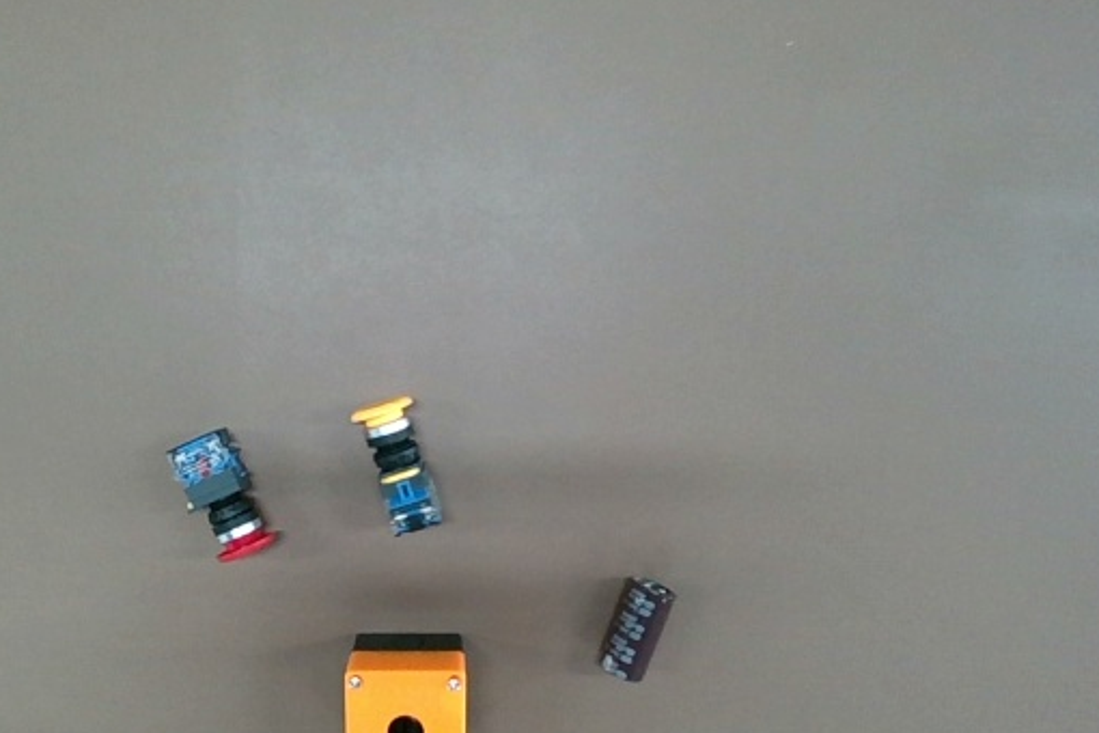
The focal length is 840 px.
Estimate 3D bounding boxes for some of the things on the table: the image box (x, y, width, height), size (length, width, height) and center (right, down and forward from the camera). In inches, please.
- black cylindrical capacitor: [599, 578, 75, 103], [2.5, 1.1, 1.1], [2.2, 6.6, 21.1] in

